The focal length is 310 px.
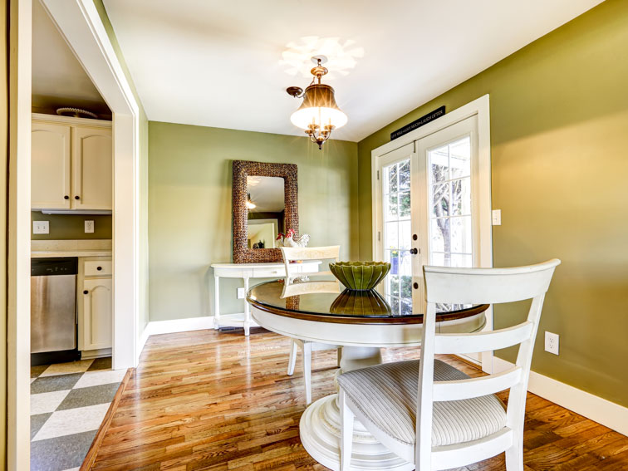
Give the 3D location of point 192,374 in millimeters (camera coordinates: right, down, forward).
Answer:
(-921, 1046, 2301)

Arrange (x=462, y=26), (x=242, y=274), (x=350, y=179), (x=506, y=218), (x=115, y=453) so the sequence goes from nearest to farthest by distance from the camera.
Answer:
(x=115, y=453)
(x=462, y=26)
(x=506, y=218)
(x=242, y=274)
(x=350, y=179)

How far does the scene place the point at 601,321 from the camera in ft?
5.64

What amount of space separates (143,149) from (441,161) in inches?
112

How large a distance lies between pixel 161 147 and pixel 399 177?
2.67 m

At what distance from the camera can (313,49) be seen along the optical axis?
2.09 m

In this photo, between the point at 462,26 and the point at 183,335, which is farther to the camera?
the point at 183,335

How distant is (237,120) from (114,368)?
2.60 meters

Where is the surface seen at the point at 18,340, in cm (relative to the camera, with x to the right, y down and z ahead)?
(-82, 29, 84)

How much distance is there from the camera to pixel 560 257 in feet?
6.25

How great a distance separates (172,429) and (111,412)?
45cm

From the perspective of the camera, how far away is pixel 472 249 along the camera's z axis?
252 cm

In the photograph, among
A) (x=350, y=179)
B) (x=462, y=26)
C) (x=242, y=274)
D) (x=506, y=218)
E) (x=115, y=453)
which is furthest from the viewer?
(x=350, y=179)

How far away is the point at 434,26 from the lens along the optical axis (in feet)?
6.18

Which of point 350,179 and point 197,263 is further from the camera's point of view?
point 350,179

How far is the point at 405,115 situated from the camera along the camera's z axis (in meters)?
3.27

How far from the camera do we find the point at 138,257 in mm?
2555

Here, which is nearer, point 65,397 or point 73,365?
point 65,397

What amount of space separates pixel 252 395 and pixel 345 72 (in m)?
2.44

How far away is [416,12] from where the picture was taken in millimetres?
1772

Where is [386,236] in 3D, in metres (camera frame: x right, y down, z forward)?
(0.86, 0.01, 3.65)

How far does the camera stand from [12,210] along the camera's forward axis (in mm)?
820

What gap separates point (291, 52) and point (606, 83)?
1.87 meters
